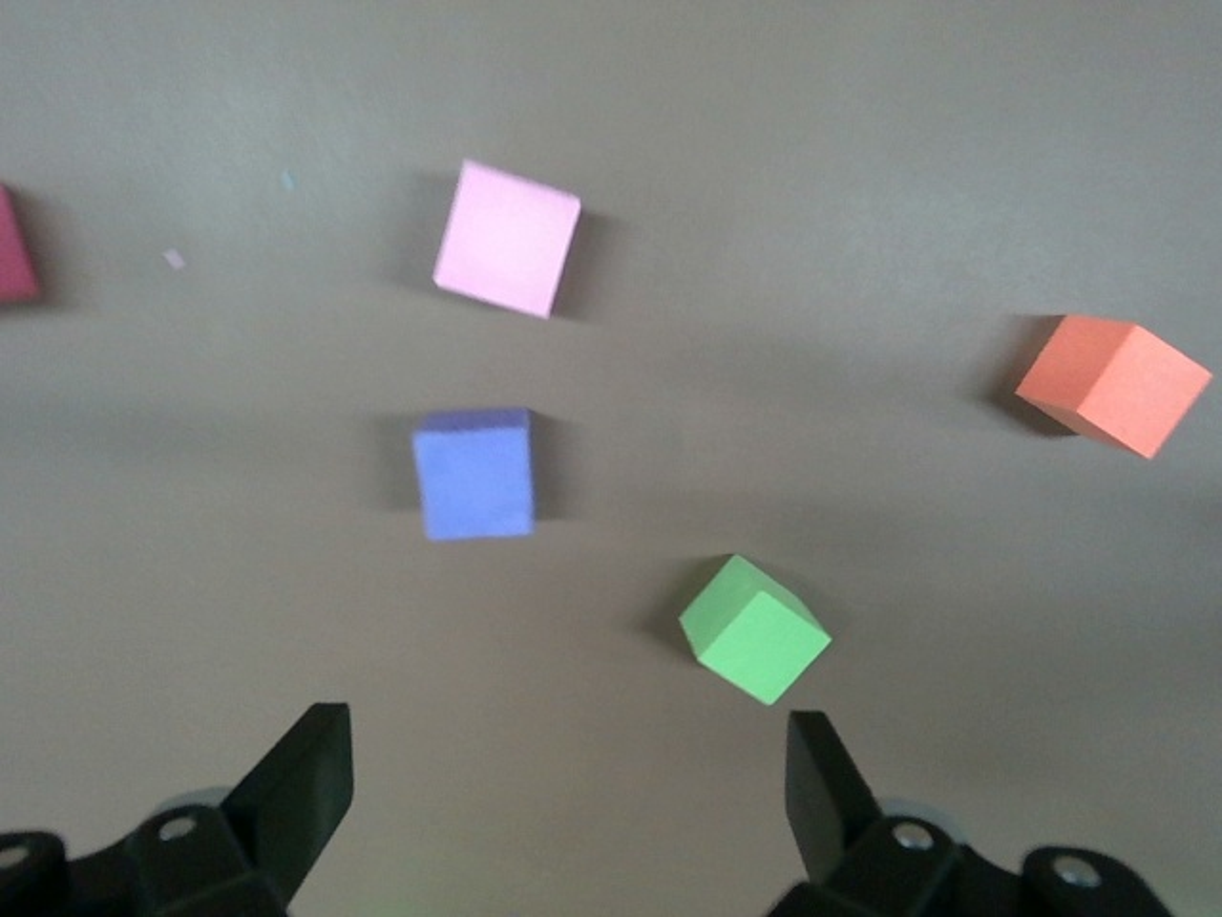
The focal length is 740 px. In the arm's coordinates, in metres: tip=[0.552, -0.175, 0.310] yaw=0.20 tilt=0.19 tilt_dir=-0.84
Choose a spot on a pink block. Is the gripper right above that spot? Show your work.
Pink block: at (510, 224)
Going straight down, the gripper lands at: (551, 442)
Gap right in the image: about -0.017 m
Gap up in the image: about 0.128 m
Image right, in the arm's axes = (cos(yaw), sin(yaw)) = (cos(0.20), sin(0.20)) = (0.980, 0.199)
Image up, in the arm's axes = (-sin(yaw), cos(yaw)) = (-0.199, 0.980)
Move = gap right * image right + gap up * image up = -0.017 * (0.980, 0.199) + 0.128 * (-0.199, 0.980) = (-0.042, 0.122) m
Target = tip + move = (0.552, -0.175) + (-0.042, 0.122) = (0.510, -0.053) m
Distance to move = sqrt((-0.042)^2 + 0.122^2) = 0.129 m
Lined up (within 0.02 m)? 0.129 >= 0.02, so no
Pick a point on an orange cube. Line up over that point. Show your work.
Orange cube: at (1104, 377)
Going straight down, the gripper lands at: (551, 442)
Gap right in the image: about 0.324 m
Gap up in the image: about 0.039 m
Image right, in the arm's axes = (cos(yaw), sin(yaw)) = (cos(0.20), sin(0.20)) = (0.980, 0.199)
Image up, in the arm's axes = (-sin(yaw), cos(yaw)) = (-0.199, 0.980)
Move = gap right * image right + gap up * image up = 0.324 * (0.980, 0.199) + 0.039 * (-0.199, 0.980) = (0.310, 0.103) m
Target = tip + move = (0.552, -0.175) + (0.310, 0.103) = (0.862, -0.072) m
Distance to move = sqrt(0.310^2 + 0.103^2) = 0.327 m
Lined up already (within 0.02 m)? 0.327 >= 0.02, so no
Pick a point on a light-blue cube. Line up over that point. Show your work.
Light-blue cube: at (472, 453)
Going straight down, the gripper lands at: (551, 442)
Gap right in the image: about -0.044 m
Gap up in the image: about 0.009 m
Image right, in the arm's axes = (cos(yaw), sin(yaw)) = (cos(0.20), sin(0.20)) = (0.980, 0.199)
Image up, in the arm's axes = (-sin(yaw), cos(yaw)) = (-0.199, 0.980)
Move = gap right * image right + gap up * image up = -0.044 * (0.980, 0.199) + 0.009 * (-0.199, 0.980) = (-0.045, 0.000) m
Target = tip + move = (0.552, -0.175) + (-0.045, 0.000) = (0.507, -0.175) m
Distance to move = sqrt((-0.045)^2 + 0.000^2) = 0.045 m
Lined up already (within 0.02 m)? 0.045 >= 0.02, so no
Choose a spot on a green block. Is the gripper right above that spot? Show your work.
Green block: at (749, 629)
Going straight down, the gripper lands at: (551, 442)
Gap right in the image: about 0.114 m
Gap up in the image: about -0.108 m
Image right, in the arm's axes = (cos(yaw), sin(yaw)) = (cos(0.20), sin(0.20)) = (0.980, 0.199)
Image up, in the arm's axes = (-sin(yaw), cos(yaw)) = (-0.199, 0.980)
Move = gap right * image right + gap up * image up = 0.114 * (0.980, 0.199) + (-0.108) * (-0.199, 0.980) = (0.133, -0.083) m
Target = tip + move = (0.552, -0.175) + (0.133, -0.083) = (0.685, -0.258) m
Distance to move = sqrt(0.133^2 + (-0.083)^2) = 0.157 m
Lined up (within 0.02 m)? 0.157 >= 0.02, so no
